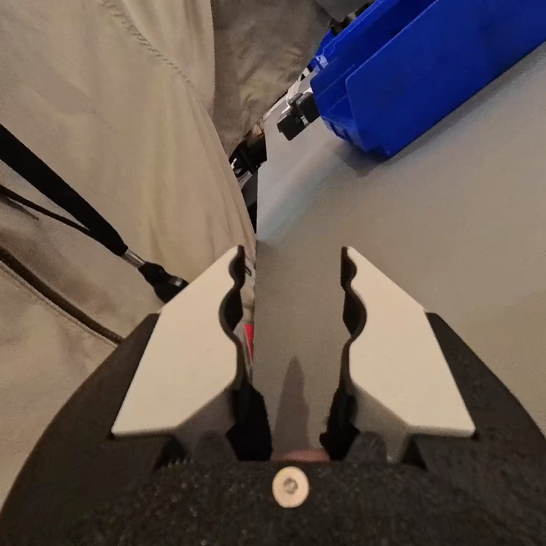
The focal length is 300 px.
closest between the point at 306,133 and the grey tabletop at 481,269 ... grey tabletop at 481,269
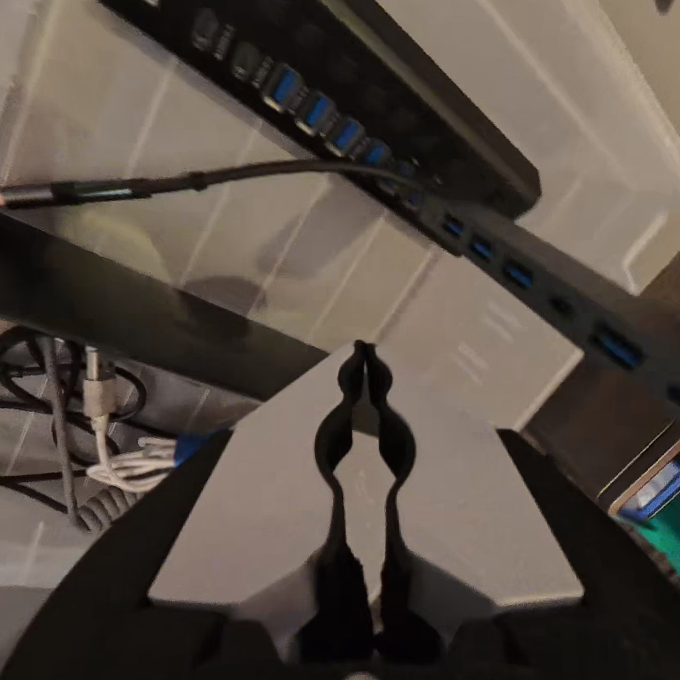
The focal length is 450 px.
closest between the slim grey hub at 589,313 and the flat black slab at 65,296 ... slim grey hub
